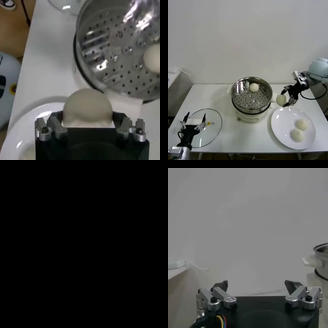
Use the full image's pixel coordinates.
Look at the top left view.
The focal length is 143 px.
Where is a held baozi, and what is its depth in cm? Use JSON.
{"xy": [87, 108], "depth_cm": 21.9}
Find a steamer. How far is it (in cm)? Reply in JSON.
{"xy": [114, 70], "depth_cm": 37.5}
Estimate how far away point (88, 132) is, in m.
0.158
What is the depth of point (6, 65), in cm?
102.3
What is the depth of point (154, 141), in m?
0.471
